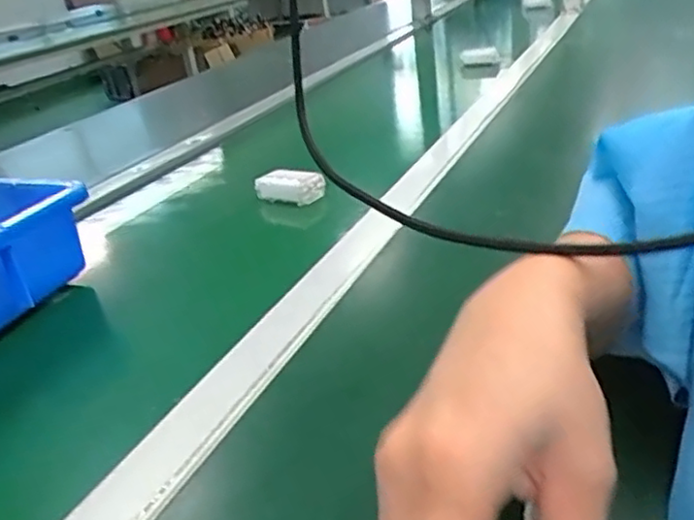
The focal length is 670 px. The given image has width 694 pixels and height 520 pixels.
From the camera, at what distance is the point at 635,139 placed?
32.8 centimetres

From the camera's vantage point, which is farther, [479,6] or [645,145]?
[479,6]

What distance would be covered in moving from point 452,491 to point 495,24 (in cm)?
233.5

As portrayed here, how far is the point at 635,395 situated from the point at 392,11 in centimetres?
258.0

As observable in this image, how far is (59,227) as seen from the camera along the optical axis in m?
0.504

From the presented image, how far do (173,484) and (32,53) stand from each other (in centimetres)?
252.5

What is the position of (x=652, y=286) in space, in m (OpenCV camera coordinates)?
(0.126, 0.011, 0.274)

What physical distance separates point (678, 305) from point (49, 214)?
1.358ft

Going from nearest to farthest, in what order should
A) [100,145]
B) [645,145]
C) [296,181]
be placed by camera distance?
[645,145] → [296,181] → [100,145]

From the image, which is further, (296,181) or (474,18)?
(474,18)

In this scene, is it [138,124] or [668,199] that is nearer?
[668,199]

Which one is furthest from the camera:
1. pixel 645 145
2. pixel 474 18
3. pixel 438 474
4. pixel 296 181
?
pixel 474 18

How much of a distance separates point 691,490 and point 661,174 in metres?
0.126

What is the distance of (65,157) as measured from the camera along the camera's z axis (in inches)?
45.32

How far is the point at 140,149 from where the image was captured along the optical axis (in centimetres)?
127.6

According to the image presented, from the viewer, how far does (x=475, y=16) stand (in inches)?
84.54

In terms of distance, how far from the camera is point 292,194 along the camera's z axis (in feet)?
2.070

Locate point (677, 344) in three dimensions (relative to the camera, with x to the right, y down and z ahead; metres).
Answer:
(0.130, 0.034, 0.264)

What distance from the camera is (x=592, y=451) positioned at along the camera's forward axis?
19.9cm

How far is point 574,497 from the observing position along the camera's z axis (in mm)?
196

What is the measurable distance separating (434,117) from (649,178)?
158.8cm

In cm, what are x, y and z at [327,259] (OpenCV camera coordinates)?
(-1.5, 0.0, 50.3)

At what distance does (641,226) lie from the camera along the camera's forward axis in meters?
0.275
